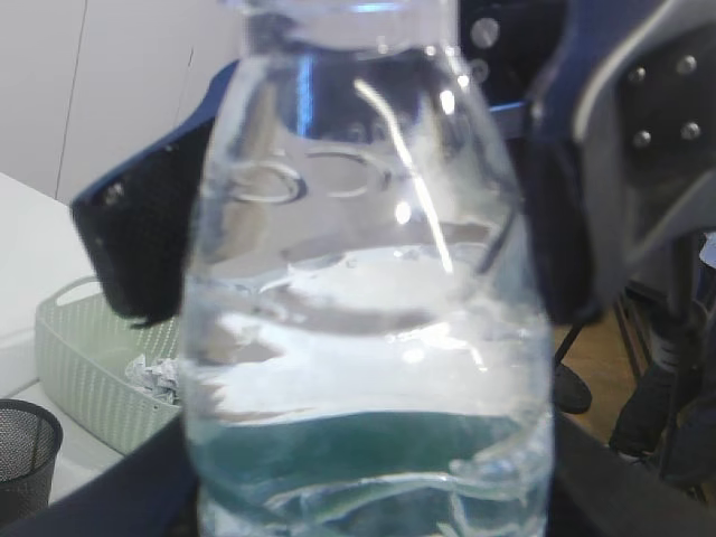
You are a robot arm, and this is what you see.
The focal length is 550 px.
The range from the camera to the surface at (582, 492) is 0.070 metres.
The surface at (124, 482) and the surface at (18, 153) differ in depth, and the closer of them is the surface at (124, 482).
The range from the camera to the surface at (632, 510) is 0.065 metres.
